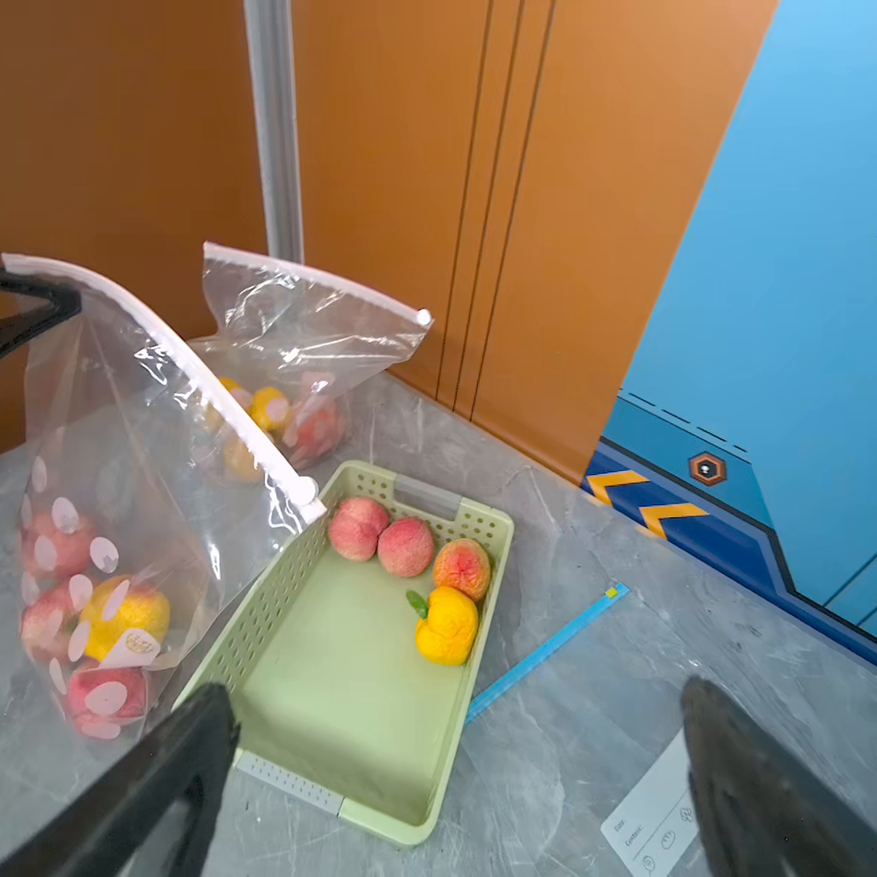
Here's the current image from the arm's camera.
Q1. How far is the fingertip position from the white slider? Reply in plain English.
A1. My estimate: 8.4 inches.

Q2. How far forward along the tool axis does the green basket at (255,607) sit relative to the gripper's fingertips? Reply in plain English.
A2. Estimated 10.6 inches.

Q3. Which way should the end effector shift to line up with the green basket, left or right? Reply in plain English.
A3. Left for the green basket.

Q4. What's the left-right separation from the fingertips to the yellow fruit? Reply in plain English.
A4. Best guess: 0.5 inches left.

Q5. Does the TCP fall short of the yellow fruit after 30 inches along its heading? Answer yes or no.
A5. No

